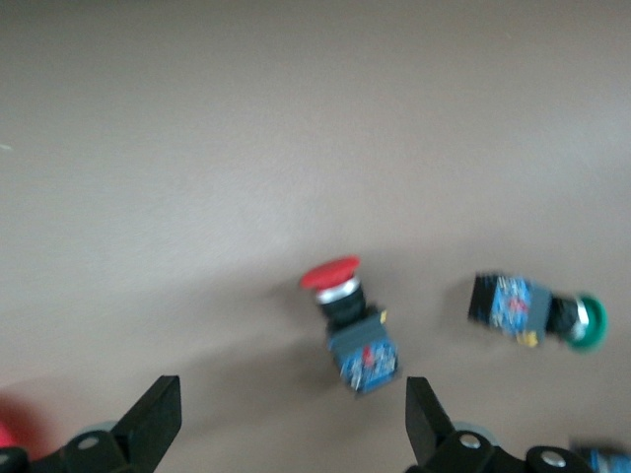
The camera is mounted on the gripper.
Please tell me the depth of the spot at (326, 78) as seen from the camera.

26.2 centimeters.

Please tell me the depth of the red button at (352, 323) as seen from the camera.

23.6 centimeters.

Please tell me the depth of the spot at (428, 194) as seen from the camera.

26.8 centimeters.

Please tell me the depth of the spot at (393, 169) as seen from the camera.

26.6 centimeters.

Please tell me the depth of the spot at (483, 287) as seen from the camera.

25.8 centimeters.

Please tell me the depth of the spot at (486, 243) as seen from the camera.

27.2 centimeters.

